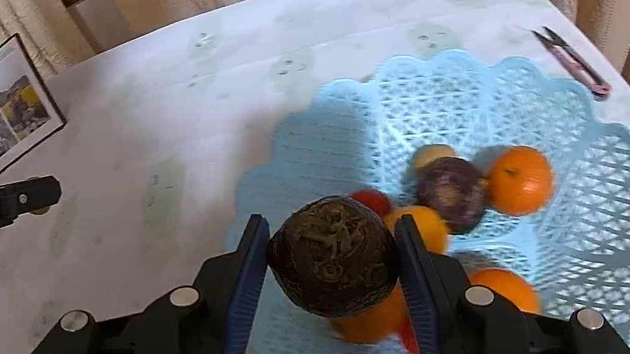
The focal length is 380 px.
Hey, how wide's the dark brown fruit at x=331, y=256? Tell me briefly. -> I'd estimate 3.6 cm.
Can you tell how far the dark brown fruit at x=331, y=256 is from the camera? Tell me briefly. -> Close to 10.2 cm.
